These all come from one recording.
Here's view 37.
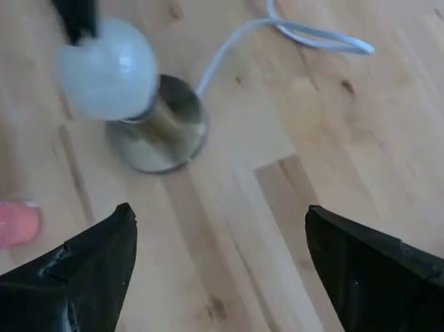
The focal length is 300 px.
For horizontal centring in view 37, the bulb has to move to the right.
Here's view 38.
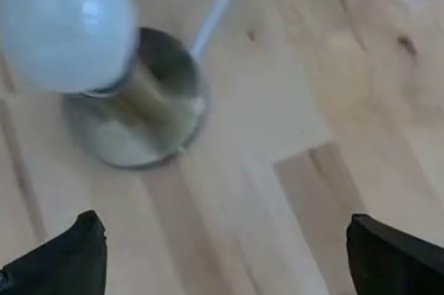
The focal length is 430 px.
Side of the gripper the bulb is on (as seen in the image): left
